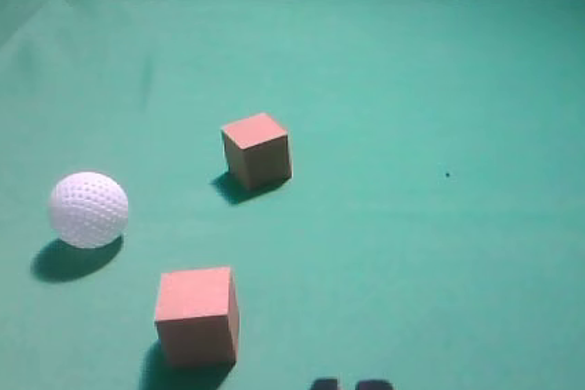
Relative to the TCP, is the ball off to the right? (Y/N)
N
How far ahead of the fingertips is the ball, measured along the gripper's pointing direction in cm?
21.5 cm
